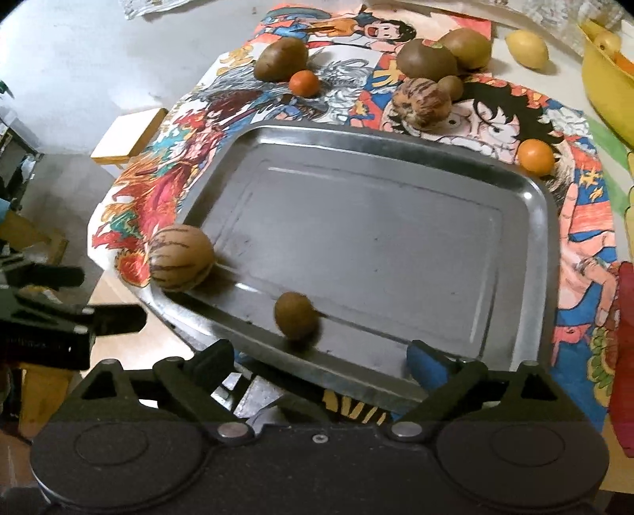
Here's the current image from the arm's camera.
Q: Horizontally, relative to the small brown fruit @ <296, 316>, is the little brown fruit @ <451, 87> left or right in the picture?
A: left
B: right
A: B
Q: Going from the brown pear-shaped fruit @ <280, 58> to the small brown fruit @ <296, 316>, what are the camera-frame left/right, up/down and forward/back distances?
A: left 3.1 cm, up 27.3 cm, back 9.4 cm
B: right 3.1 cm, up 27.3 cm, back 9.4 cm
C: right 3.1 cm, down 27.3 cm, back 9.4 cm
D: left 3.1 cm, down 27.3 cm, back 9.4 cm
A: C
Q: Does the small brown fruit @ <296, 316> have a width below 5 cm?
A: No
B: Yes
A: B
Q: in the image, relative to the metal tray @ <547, 222>, is the brown pear-shaped fruit @ <280, 58> left or right?
A: left
B: right
A: A
Q: When the brown pear-shaped fruit @ <280, 58> is moved over to the metal tray @ <547, 222>, does it end up farther from the camera or closer to it?
A: closer
B: farther
A: A
